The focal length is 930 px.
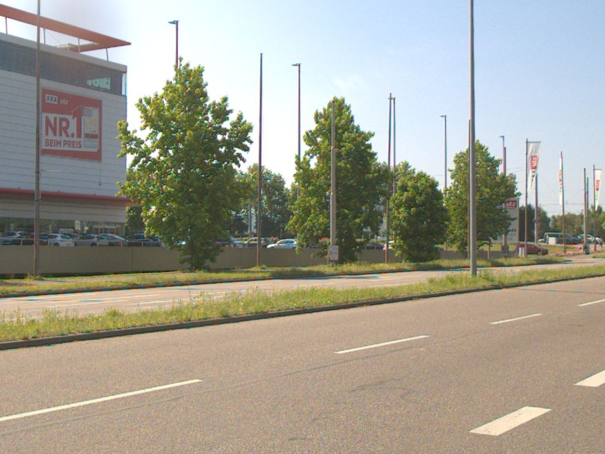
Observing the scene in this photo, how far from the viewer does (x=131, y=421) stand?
787 centimetres

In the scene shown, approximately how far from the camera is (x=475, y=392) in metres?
9.74

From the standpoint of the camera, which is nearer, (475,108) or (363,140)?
(475,108)

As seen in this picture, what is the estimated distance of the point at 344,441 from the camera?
7.35 metres

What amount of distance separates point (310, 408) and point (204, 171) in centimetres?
3875

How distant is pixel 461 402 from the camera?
29.9 ft

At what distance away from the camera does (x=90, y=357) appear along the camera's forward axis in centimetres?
1176

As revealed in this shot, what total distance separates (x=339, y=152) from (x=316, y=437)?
51653 mm

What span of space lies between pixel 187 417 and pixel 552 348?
24.2 feet

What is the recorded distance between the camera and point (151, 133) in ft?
156

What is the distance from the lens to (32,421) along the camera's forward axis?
7.74 metres

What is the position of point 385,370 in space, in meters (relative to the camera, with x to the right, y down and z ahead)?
(0.98, 1.62, 11.18)

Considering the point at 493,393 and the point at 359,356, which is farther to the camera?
the point at 359,356

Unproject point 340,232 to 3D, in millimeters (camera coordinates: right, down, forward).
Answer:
(2349, 325, 59015)

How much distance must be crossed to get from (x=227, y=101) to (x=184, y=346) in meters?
33.9

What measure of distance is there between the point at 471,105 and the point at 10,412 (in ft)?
76.5

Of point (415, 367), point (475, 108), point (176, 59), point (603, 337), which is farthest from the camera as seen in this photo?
point (176, 59)

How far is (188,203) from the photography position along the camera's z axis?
4767 centimetres

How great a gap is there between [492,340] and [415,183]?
5771 cm

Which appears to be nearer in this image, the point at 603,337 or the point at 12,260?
the point at 603,337

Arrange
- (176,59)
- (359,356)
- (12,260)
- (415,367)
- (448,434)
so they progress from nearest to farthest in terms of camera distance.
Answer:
(448,434)
(415,367)
(359,356)
(12,260)
(176,59)

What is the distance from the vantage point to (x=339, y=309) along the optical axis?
19860 mm

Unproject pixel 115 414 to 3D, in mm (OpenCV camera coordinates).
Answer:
(-1653, 1577, 8149)
